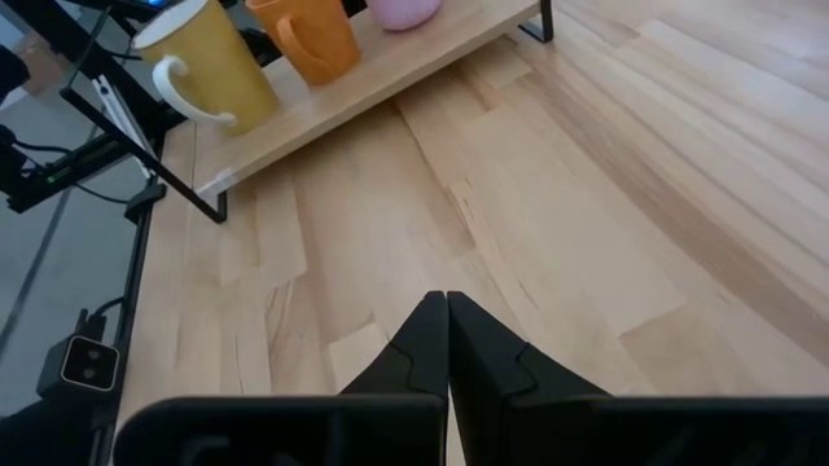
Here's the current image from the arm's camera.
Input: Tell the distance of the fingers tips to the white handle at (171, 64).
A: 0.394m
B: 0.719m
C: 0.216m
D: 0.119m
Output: A: 0.394m
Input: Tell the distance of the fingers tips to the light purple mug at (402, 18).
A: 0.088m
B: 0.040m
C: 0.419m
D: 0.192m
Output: C: 0.419m
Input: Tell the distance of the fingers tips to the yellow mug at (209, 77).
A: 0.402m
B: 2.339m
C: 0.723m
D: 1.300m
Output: A: 0.402m
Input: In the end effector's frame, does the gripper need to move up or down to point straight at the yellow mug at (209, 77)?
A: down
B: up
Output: B: up
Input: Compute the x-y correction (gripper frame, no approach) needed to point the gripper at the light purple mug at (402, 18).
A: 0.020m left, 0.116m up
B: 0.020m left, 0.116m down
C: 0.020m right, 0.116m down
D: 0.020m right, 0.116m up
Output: A: 0.020m left, 0.116m up
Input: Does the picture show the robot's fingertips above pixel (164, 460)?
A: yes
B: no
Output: A: yes
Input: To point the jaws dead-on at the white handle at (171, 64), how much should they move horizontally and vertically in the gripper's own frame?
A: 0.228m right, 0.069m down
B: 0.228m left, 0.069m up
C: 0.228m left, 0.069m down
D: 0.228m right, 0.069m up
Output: B: 0.228m left, 0.069m up
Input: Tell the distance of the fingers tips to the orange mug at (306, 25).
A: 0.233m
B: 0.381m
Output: B: 0.381m
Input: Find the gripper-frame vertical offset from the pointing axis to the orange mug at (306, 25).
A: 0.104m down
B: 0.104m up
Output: B: 0.104m up
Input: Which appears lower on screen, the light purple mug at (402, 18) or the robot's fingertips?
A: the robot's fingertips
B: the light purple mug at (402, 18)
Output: A: the robot's fingertips
